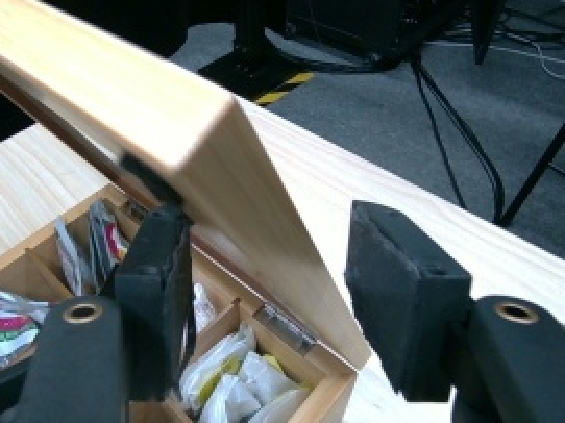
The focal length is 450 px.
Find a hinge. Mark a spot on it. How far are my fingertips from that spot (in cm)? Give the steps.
Where the fingertips would meet: at (266, 232), depth ≈ 11.2 cm
Hinge: at (288, 330), depth ≈ 26.5 cm
Forward = object depth - fingertip depth = 26.5 - 11.2 = 15.3 cm
Right of the fingertips ≈ 2.5 cm
Down from the fingertips ≈ 6.7 cm
Distance = √(forward² + right² + down²) = √(15.3² + 2.5² + 6.7²) = 16.9 cm
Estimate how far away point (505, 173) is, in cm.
130.0
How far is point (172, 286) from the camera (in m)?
0.076
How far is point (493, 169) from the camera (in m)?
1.299
